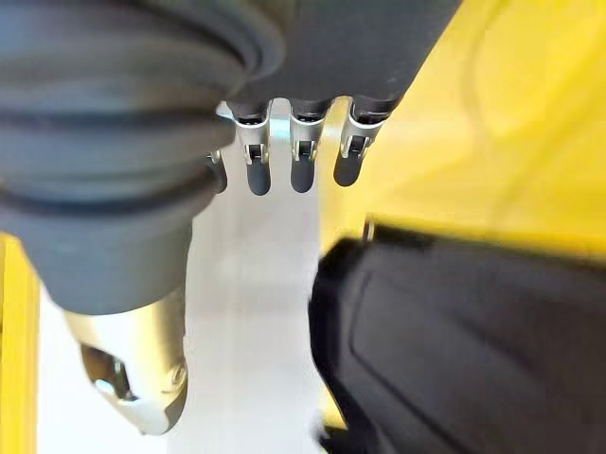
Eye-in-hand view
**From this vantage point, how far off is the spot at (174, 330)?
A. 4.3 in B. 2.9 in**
A

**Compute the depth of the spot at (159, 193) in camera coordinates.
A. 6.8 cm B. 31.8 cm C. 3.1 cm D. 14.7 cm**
A

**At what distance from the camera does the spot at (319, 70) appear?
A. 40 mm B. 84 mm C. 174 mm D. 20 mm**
B

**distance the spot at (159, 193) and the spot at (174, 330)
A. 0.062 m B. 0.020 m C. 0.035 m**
A

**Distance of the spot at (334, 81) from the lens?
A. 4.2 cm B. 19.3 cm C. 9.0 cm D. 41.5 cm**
C

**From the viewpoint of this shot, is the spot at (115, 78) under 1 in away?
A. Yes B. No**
B

